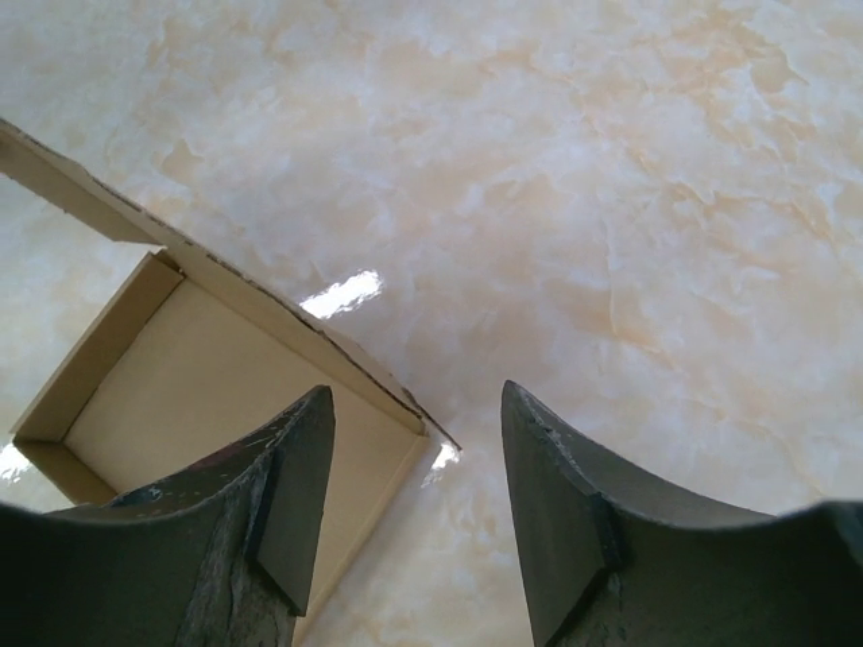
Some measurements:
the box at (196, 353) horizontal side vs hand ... Left
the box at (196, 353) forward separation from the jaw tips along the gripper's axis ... 120 mm
